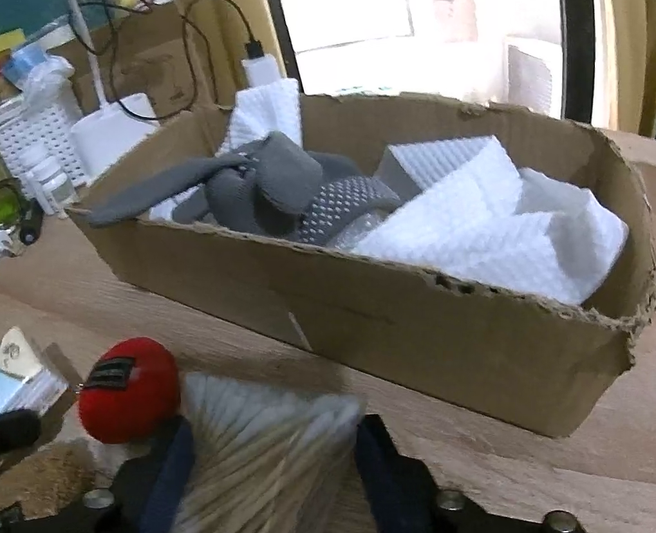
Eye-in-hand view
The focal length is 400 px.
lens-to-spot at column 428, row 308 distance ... 10 cm
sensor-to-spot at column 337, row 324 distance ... 13 cm
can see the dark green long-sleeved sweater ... 0
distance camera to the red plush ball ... 13 cm
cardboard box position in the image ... column 407, row 317
